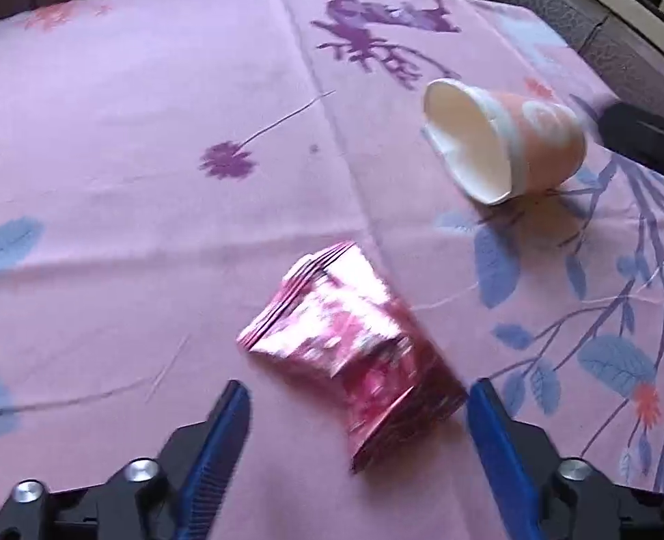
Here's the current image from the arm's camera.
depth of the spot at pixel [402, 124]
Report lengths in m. 0.238
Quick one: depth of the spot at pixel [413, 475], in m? 0.137
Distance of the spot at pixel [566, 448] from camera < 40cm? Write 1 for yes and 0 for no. 1
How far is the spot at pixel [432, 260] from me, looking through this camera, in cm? 18.9
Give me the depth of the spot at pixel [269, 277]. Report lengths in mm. 166
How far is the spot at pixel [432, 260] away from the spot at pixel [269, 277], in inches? 3.0
